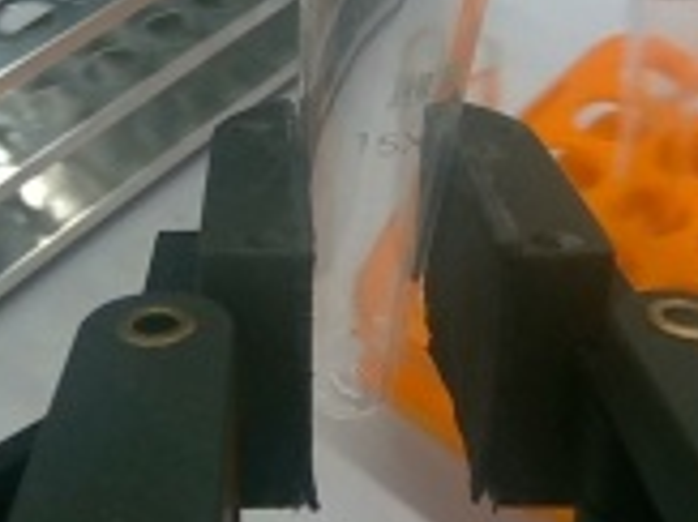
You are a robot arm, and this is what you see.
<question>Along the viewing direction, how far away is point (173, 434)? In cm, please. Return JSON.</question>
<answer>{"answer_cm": 6.2}</answer>
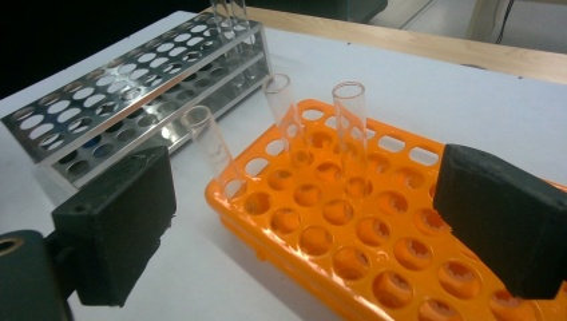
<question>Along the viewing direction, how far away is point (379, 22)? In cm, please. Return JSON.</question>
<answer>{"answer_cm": 186.4}</answer>
